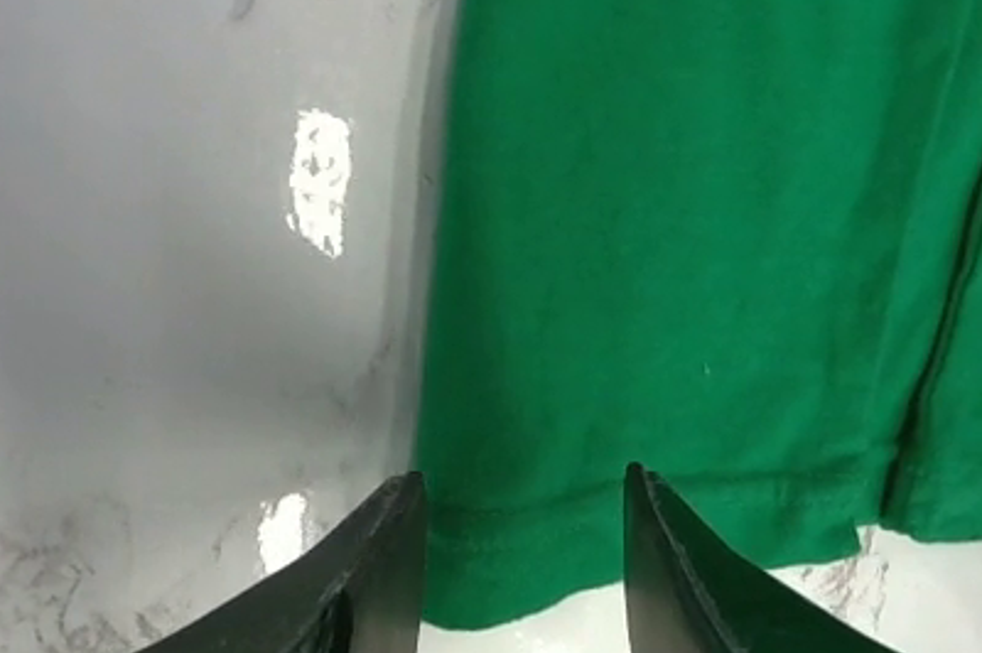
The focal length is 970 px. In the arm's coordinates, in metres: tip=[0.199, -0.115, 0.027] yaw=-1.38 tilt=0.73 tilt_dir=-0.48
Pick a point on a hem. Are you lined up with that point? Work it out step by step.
Hem: at (541, 565)
Going straight down, the gripper lands at: (484, 470)
Error right in the picture ~ 0.010 m
Error up in the picture ~ -0.020 m
Picture right, in the arm's axes = (cos(yaw), sin(yaw)) = (cos(-1.38), sin(-1.38)) = (0.190, -0.982)
Picture up, in the arm's axes = (-sin(yaw), cos(yaw)) = (0.982, 0.190)
Move = error right * picture right + error up * picture up = 0.010 * (0.190, -0.982) + (-0.020) * (0.982, 0.190) = (-0.018, -0.014) m
Target = tip + move = (0.199, -0.115) + (-0.018, -0.014) = (0.181, -0.129) m
Length of the move = sqrt((-0.018)**2 + (-0.014)**2) = 0.023 m
Lined up (within 0.02 m)? 0.023 >= 0.02, so no
